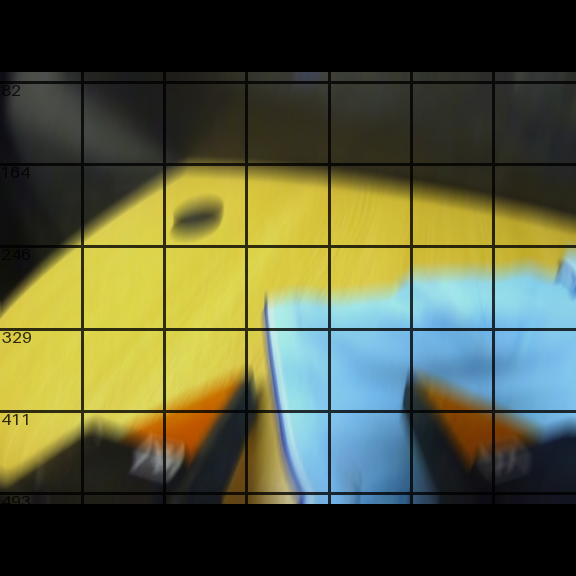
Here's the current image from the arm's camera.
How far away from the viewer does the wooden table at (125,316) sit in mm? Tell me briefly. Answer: I'd estimate 180 mm.
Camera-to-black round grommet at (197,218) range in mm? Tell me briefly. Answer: I'd say 262 mm.
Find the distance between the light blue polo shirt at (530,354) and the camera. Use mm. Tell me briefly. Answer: That's 127 mm.
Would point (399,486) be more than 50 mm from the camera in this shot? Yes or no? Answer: Yes.
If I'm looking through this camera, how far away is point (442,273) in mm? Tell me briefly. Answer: 176 mm, roughly.
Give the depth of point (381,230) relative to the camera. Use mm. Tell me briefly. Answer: Roughly 226 mm.
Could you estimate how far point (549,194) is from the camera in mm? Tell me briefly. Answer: 210 mm or so.
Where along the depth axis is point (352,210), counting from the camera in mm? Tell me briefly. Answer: Its depth is about 250 mm.
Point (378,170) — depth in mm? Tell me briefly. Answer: 279 mm from the camera.
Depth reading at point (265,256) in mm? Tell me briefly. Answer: I'd say 213 mm.
